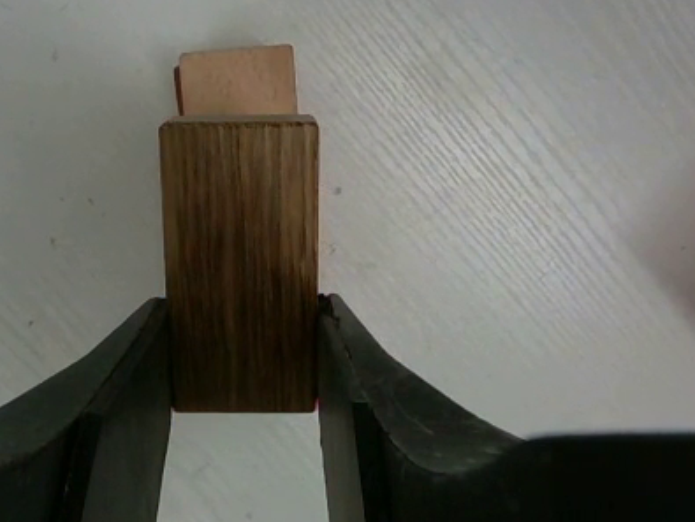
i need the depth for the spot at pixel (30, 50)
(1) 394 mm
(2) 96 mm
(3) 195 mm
3
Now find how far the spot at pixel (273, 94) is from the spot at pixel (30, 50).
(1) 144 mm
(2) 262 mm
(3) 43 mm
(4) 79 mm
4
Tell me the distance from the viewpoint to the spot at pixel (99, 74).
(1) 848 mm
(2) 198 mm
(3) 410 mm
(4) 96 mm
2
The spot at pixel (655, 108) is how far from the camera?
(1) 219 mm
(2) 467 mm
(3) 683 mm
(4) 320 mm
1
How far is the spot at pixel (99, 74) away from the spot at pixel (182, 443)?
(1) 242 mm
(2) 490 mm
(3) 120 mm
3
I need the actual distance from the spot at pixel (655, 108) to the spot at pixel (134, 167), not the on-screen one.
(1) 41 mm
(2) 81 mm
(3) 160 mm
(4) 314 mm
3
